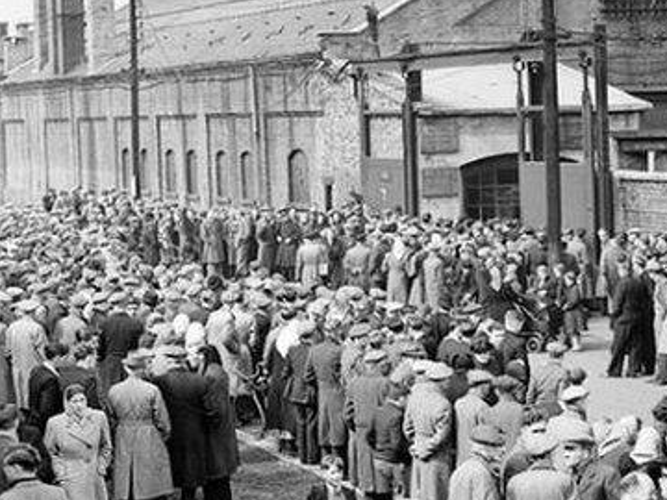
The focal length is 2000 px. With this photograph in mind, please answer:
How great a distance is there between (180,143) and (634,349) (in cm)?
3547

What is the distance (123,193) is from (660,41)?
15.7 meters

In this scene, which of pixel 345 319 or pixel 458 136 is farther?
pixel 458 136

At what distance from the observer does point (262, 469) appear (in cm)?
2052

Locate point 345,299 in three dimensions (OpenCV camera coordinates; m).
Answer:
(0.13, 0.52, 21.33)

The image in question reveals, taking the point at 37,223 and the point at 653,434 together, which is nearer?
the point at 653,434

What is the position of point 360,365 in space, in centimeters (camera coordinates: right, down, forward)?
(24, 101, 1744)

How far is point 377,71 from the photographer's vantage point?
4563 centimetres

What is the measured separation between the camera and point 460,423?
15380 millimetres

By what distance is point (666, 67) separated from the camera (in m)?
50.5

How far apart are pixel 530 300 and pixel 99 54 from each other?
46.0 m

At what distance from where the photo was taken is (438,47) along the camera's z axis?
157 ft

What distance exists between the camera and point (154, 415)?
17018 mm

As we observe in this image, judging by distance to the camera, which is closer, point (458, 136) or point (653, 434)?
point (653, 434)

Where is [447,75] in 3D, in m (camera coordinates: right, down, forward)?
(2.76, -4.23, 48.44)

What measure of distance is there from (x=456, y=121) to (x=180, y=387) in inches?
1053

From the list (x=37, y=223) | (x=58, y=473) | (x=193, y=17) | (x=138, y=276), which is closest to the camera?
(x=58, y=473)

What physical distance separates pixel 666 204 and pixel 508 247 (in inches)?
240

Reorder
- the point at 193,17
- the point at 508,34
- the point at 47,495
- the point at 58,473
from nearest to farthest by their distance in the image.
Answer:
the point at 47,495
the point at 58,473
the point at 508,34
the point at 193,17

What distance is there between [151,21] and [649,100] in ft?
95.0

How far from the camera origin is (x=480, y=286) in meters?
28.0

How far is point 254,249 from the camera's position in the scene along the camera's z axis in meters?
37.7

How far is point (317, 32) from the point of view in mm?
53611
